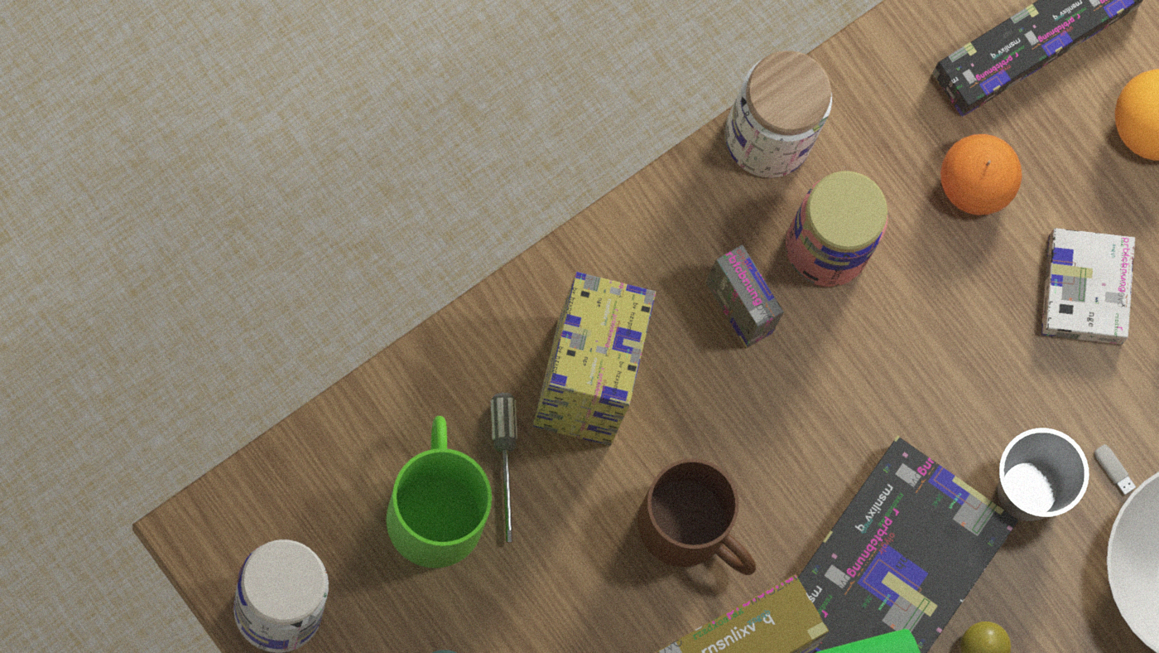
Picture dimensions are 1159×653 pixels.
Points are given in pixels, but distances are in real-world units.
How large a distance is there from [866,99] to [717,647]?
638 mm

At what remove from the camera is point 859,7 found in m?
5.481

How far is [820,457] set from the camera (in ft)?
14.647

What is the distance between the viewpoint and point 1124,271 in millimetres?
4500

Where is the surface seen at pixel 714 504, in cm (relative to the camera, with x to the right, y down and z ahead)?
(11.5, 15.1, 444.2)

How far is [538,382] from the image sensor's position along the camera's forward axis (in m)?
4.457

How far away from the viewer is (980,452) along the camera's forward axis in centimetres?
447.9

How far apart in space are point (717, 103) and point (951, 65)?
939 mm

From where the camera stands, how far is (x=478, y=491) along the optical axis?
4390 millimetres

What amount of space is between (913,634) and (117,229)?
127.4cm

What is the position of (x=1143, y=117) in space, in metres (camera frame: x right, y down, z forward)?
(0.487, -0.180, 4.493)

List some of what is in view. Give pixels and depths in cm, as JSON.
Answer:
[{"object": "screwdriver", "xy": [505, 445], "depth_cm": 442.1}]

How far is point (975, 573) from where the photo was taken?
440.8 centimetres

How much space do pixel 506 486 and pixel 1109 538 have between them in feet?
1.712

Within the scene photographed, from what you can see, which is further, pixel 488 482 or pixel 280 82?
pixel 280 82

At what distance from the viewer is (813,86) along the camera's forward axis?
172.94 inches

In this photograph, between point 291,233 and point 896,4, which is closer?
point 896,4
